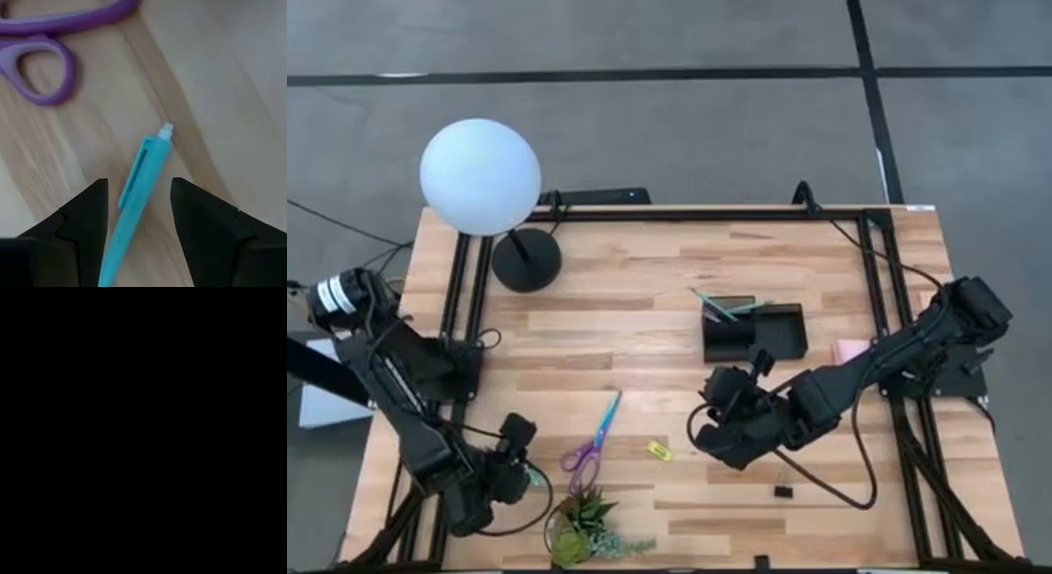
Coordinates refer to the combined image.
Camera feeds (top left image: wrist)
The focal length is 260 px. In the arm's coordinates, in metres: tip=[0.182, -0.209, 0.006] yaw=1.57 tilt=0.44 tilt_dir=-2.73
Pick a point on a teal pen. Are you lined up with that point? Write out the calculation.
Teal pen: pixel (136, 187)
Where the gripper would land: (145, 187)
Gap right in the image: about -0.004 m
Gap up in the image: about 0.000 m
Image right, in the arm's axes = (cos(yaw), sin(yaw)) = (cos(1.57), sin(1.57)) = (0.001, 1.000)
Image up, in the arm's axes = (-sin(yaw), cos(yaw)) = (-1.000, 0.001)
Move = gap right * image right + gap up * image up = -0.004 * (0.001, 1.000) + 0.000 * (-1.000, 0.001) = (0.000, -0.004) m
Goal = tip + move = (0.182, -0.209) + (0.000, -0.004) = (0.182, -0.213) m
Distance to move = sqrt(0.000^2 + (-0.004)^2) = 0.004 m
Lined up (within 0.02 m)? 0.004 < 0.02, so yes
